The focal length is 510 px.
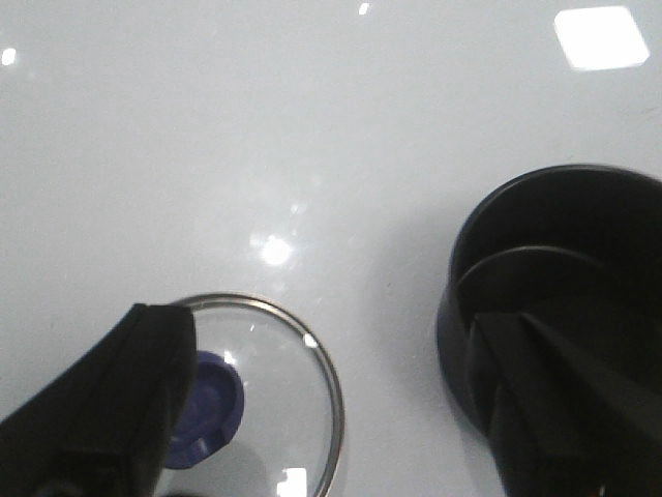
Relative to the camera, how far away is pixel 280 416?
32.4cm

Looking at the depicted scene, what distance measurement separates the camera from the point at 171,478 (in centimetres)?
30.8

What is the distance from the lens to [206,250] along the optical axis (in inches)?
15.27

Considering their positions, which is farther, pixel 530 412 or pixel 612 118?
pixel 612 118

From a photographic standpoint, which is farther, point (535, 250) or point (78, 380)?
point (535, 250)

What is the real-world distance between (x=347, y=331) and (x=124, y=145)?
255mm

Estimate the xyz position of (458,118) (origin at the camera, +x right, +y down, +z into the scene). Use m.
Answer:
(0.112, -0.094, 0.449)

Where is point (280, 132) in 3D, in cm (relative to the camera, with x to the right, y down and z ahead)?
(-4.5, -8.2, 44.7)

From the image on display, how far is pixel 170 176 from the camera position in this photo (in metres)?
0.425

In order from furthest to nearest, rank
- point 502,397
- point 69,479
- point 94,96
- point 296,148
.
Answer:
1. point 94,96
2. point 296,148
3. point 502,397
4. point 69,479

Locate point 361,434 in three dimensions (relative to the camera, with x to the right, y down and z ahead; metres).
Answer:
(0.018, 0.130, 0.318)

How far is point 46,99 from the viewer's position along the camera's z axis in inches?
18.62

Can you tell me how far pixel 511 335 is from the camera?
0.328 ft

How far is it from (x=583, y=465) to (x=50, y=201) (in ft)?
1.425

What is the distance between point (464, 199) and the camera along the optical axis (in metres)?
0.404

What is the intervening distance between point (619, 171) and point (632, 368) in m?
0.130

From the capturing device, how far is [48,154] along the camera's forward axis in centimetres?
43.9

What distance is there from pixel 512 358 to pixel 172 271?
1.061 feet

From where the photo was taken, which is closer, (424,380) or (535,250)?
(424,380)

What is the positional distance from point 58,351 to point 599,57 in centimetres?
52.1

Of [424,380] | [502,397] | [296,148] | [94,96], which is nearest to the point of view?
[502,397]

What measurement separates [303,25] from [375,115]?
0.140 meters

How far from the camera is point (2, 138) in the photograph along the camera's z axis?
1.478 ft
